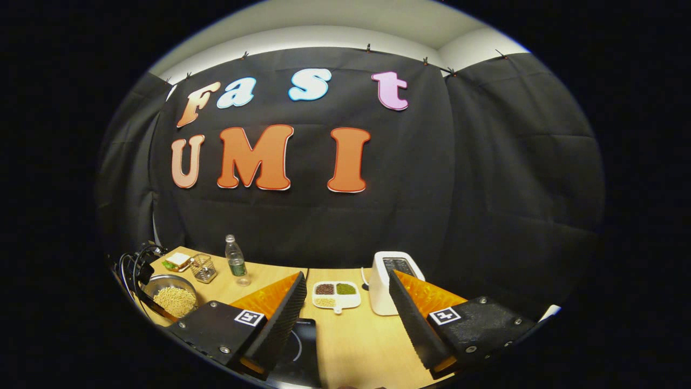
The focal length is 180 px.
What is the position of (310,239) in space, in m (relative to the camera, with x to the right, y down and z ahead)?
(-0.123, 0.129, 0.720)

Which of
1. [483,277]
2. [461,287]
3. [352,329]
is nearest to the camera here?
[352,329]

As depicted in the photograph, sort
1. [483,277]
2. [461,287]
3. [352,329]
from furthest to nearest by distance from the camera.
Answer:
1. [461,287]
2. [483,277]
3. [352,329]

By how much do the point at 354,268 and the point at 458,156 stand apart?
2.583 ft

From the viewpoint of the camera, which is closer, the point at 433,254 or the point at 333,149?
the point at 333,149

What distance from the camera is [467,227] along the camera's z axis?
0.664 metres

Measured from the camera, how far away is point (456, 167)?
709 mm

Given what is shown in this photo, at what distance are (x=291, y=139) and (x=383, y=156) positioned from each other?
369 mm

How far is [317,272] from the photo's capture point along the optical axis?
0.666m

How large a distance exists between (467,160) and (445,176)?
153 mm

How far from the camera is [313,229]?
711 millimetres

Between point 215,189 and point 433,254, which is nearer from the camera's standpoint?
point 215,189

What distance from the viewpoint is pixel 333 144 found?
2.082 ft

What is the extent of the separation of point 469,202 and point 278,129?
888 millimetres

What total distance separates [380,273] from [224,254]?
73.8 centimetres

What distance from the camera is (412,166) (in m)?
0.685

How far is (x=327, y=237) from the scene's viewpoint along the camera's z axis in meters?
0.724

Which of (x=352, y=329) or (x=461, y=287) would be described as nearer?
(x=352, y=329)

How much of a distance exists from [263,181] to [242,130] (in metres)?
0.268

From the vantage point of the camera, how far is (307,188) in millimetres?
668

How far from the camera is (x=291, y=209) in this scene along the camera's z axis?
2.244 feet

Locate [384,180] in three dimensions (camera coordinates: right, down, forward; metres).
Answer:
(0.176, -0.140, 0.688)

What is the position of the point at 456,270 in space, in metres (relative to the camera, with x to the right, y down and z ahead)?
(0.566, 0.328, 0.686)
